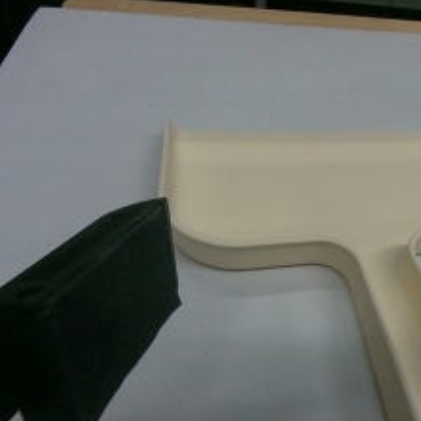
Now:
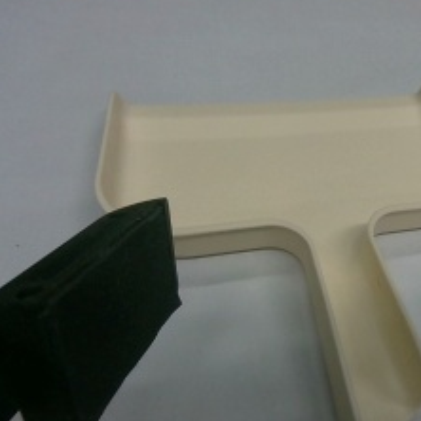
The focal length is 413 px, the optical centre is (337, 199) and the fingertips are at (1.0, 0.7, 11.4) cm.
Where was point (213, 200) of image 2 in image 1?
[261, 218]
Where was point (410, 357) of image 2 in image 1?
out of view
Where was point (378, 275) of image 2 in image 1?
out of view
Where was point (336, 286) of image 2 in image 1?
[385, 298]
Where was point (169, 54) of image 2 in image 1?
[212, 86]
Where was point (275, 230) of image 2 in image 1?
[323, 246]
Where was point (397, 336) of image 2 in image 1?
out of view
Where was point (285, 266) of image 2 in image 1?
[330, 281]
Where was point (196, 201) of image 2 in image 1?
[246, 218]
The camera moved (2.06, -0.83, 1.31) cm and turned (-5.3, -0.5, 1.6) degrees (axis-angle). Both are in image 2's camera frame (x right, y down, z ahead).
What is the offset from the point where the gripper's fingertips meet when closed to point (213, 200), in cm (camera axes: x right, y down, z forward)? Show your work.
Match in image 1: (261, 218)
Lens distortion: small
With the camera's turn undone = (261, 218) rotated by (5.3, 0.5, -1.6) degrees = (265, 182)
Shift in x = 265 - 213 = 52 px
Pixels from centre = 265 - 337 = -72 px
Depth = (focal length · move right - pixels from centre · move ahead) / shift = (413 · 2.06 - (-72) · 1.31) / 52 = (850.78 - (-94.32)) / 52 = 945.1 / 52 = 18.2 cm
Right of the camera = (x - centre x) · depth / focal length = (213 - 337) · 18.2 / 413 = -5.5 cm
Down from the camera = (y - centre y) · depth / focal length = (200 - 199) · 18.2 / 413 = 0.0 cm
Offset = (right, down, depth) - fingertips = (-5.5, 0.0, 18.2) - (1.0, 0.7, 11.4) = (-6.5, -0.7, 6.8) cm
Between the fingers? no
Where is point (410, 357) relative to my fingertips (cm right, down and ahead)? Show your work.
Match in image 1: out of view, so can't triangulate
Depth by eye ≈ 13.9 cm
Right of the camera = (x - centre x) · depth / focal length = (410 - 337) · 13.9 / 413 = 2.5 cm
Down from the camera = (y - centre y) · depth / focal length = (357 - 199) · 13.9 / 413 = 5.3 cm
Offset = (right, down, depth) - fingertips = (2.5, 5.3, 13.9) - (1.0, 0.7, 11.4) = (1.5, 4.6, 2.5) cm
Between the fingers? no
